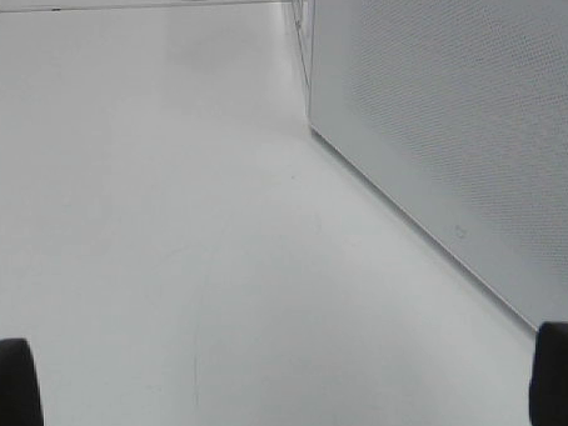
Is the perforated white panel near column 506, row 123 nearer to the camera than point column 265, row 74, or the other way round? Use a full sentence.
Depth-wise, of point column 265, row 74 and the perforated white panel near column 506, row 123, the nearer is the perforated white panel near column 506, row 123.
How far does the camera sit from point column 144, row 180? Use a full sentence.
Point column 144, row 180 sits 0.509 m from the camera.
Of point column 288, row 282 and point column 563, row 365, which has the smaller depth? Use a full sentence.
Between point column 563, row 365 and point column 288, row 282, the nearer to the camera turns out to be point column 563, row 365.
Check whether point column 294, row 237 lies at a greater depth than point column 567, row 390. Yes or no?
Yes.
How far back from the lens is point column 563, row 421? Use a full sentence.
In this image, the depth of point column 563, row 421 is roughly 0.110 m.
